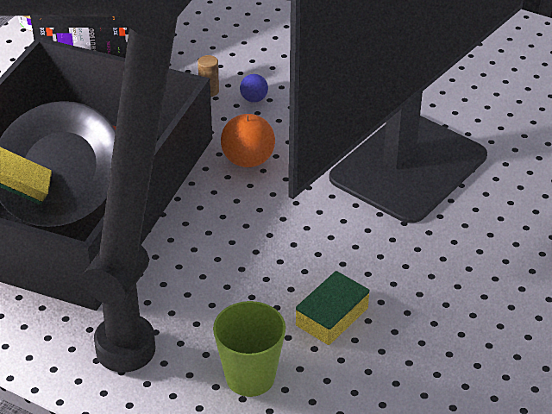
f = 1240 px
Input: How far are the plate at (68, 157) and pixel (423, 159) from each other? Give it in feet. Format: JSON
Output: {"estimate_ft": 1.8}
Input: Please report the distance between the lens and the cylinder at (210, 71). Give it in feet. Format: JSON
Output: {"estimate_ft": 6.6}
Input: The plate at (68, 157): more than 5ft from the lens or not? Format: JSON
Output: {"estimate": true}
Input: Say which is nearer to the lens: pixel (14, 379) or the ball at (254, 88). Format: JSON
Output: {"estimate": "pixel (14, 379)"}
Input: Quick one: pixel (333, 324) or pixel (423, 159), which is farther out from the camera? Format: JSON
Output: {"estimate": "pixel (423, 159)"}
